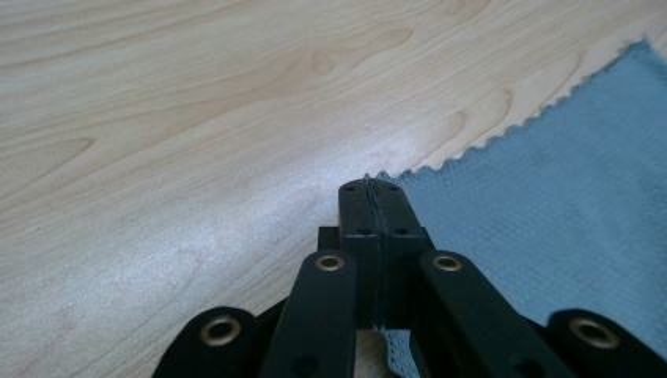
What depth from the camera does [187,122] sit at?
14.4 centimetres

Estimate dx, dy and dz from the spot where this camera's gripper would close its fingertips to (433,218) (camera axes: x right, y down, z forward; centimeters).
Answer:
(3.0, 0.4, 2.2)

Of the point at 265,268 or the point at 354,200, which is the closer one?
the point at 354,200

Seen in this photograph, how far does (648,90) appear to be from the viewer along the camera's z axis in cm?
19.2

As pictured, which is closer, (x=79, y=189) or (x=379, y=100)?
(x=79, y=189)

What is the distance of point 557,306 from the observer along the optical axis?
0.11 m

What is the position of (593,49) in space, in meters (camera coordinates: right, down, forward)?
(0.155, -0.083, 0.202)

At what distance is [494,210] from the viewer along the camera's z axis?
145mm

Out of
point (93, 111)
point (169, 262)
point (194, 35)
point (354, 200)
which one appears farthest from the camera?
point (194, 35)

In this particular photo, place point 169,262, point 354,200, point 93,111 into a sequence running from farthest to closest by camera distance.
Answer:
1. point 93,111
2. point 169,262
3. point 354,200

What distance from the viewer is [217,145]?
141mm

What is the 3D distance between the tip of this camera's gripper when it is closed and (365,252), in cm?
3.4

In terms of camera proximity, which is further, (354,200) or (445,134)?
(445,134)

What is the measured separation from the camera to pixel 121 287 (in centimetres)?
11.3

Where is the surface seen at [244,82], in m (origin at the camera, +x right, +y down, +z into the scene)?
(-0.041, -0.049, 0.157)

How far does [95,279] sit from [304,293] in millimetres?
90

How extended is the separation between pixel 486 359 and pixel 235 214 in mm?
101

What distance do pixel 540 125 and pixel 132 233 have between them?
0.617 feet

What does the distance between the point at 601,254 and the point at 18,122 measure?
0.24m

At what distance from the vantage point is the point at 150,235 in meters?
0.12

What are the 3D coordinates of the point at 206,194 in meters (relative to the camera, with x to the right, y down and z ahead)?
(-0.049, 0.002, 0.131)

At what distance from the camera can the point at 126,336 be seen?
108 mm

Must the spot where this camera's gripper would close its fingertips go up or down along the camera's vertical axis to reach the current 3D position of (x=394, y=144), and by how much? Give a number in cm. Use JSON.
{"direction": "up", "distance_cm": 2.8}

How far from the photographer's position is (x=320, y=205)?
136 mm

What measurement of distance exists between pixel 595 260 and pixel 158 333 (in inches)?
6.67

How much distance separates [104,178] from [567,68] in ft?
0.78

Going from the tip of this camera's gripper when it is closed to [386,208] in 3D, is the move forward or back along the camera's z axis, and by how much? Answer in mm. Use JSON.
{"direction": "back", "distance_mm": 21}
